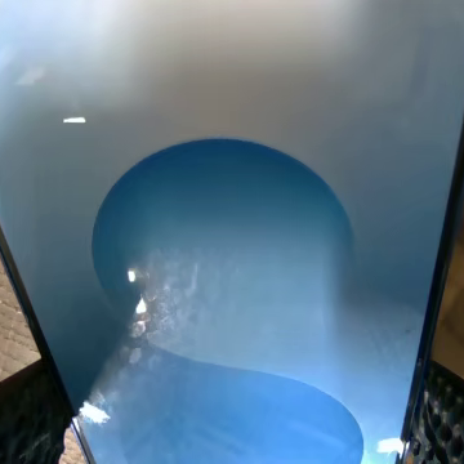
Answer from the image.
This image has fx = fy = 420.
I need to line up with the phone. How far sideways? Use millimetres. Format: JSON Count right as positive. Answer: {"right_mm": -3}
